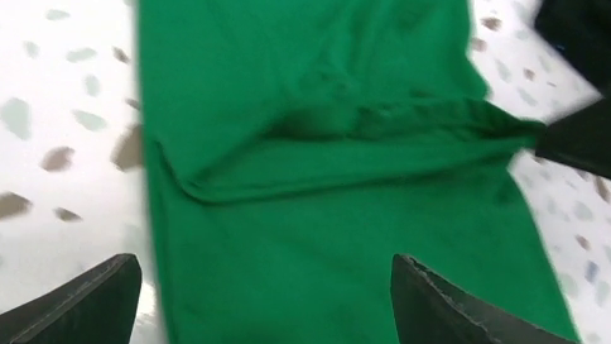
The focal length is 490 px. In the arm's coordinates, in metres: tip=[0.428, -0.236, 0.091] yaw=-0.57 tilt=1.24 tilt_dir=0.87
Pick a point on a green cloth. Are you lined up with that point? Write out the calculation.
Green cloth: pixel (326, 138)
Spot straight below the gripper: (206, 302)
Error right in the picture: about 0.055 m
Error up in the picture: about 0.085 m
Picture right, in the arm's axes = (cos(yaw), sin(yaw)) = (cos(-0.57), sin(-0.57)) = (0.842, -0.540)
Picture up, in the arm's axes = (-sin(yaw), cos(yaw)) = (0.540, 0.842)
Move = error right * picture right + error up * picture up = 0.055 * (0.842, -0.540) + 0.085 * (0.540, 0.842) = (0.092, 0.042) m
Goal = tip + move = (0.428, -0.236) + (0.092, 0.042) = (0.520, -0.194) m
Length of the move = sqrt(0.092^2 + 0.042^2) = 0.101 m
Lined up (within 0.02 m)? 0.101 >= 0.02, so no
